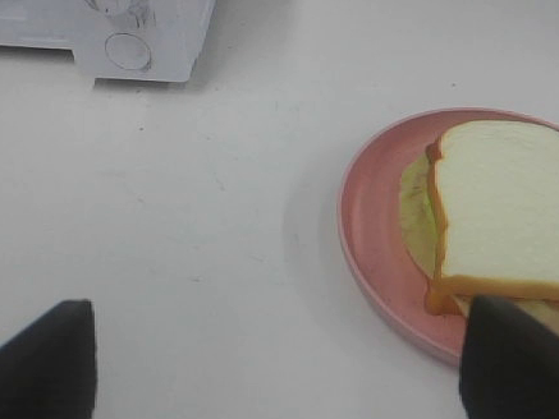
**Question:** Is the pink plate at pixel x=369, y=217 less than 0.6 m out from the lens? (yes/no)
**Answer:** yes

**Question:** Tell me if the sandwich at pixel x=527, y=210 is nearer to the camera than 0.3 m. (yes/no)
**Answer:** no

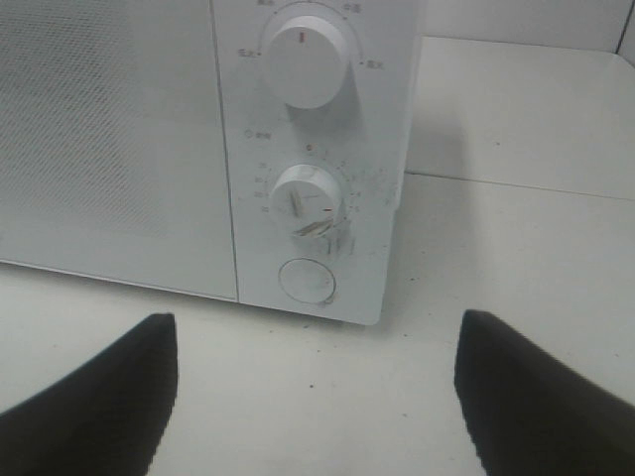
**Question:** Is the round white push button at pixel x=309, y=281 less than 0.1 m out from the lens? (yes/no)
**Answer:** no

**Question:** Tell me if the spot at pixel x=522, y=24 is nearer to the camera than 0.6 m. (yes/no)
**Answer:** no

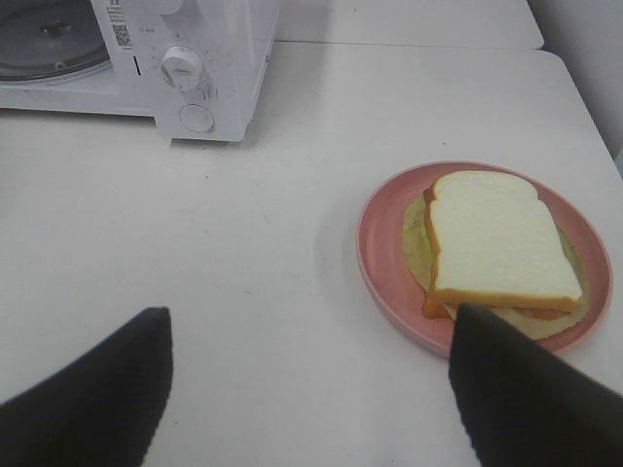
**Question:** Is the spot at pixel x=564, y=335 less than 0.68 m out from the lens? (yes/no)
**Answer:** yes

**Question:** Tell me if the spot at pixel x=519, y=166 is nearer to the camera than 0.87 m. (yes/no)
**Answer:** yes

